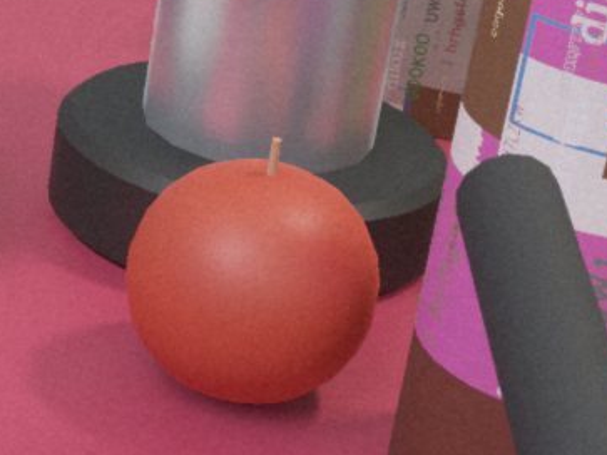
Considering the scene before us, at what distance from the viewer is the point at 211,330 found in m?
0.509

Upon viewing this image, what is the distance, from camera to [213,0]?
1.938 feet

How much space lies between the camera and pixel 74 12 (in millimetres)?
824

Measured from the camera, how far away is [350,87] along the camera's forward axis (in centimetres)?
60.6

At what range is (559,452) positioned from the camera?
328 mm
